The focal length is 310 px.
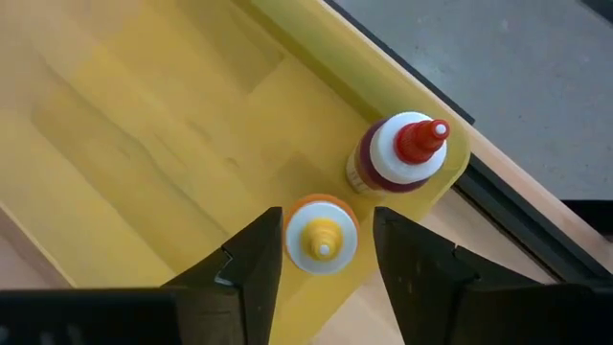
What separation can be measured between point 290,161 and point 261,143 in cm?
2.5

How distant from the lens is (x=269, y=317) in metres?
0.085

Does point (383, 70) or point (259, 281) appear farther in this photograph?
point (383, 70)

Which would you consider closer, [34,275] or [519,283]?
[519,283]

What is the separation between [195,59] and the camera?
23.0 centimetres

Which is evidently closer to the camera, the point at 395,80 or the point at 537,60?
the point at 395,80

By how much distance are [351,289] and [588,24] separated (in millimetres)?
1458

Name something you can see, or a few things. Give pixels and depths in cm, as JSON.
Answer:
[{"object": "red-capped bottle", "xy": [402, 154], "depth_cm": 12.0}, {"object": "yellow-capped bottle", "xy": [323, 238], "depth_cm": 11.4}]

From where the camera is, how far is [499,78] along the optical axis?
42.71 inches

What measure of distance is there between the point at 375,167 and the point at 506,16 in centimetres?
133.0

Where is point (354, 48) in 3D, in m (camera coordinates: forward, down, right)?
(0.171, -0.067, 0.028)

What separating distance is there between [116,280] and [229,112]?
140 millimetres

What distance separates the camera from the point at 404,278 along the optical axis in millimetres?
87

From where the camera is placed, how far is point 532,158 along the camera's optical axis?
104.5 cm

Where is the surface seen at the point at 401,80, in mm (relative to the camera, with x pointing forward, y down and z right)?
(163, -47, 51)

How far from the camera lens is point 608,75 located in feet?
3.526

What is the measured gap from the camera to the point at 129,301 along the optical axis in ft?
0.113

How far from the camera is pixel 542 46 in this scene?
3.595 ft
